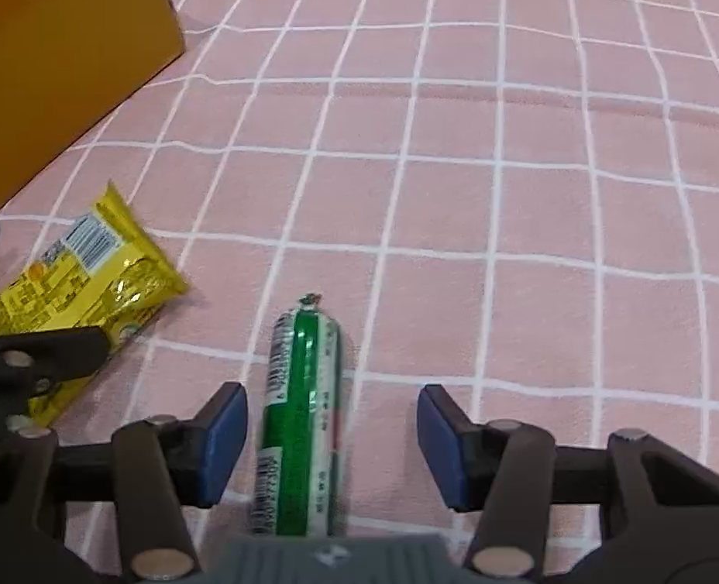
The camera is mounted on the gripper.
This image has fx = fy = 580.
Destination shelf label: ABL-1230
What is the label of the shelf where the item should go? ABL-1230
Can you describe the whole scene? A dark gripper with blue pads on its fingers reaches over a pink cloth with a white grid pattern. A green and white tube-shaped package lies between the fingers, and a shiny yellow packet with a barcode is on the left. Part of an orange-brown box-like object shows in the upper left corner.
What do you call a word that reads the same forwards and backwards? A palindrome
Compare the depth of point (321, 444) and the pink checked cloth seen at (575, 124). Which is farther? the pink checked cloth seen at (575, 124)
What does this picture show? A robot gripper is positioned around a green and white wrapped stick on a pink cloth with white grid lines, with a yellow packet nearby.
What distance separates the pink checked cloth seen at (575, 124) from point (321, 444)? about 0.166 m
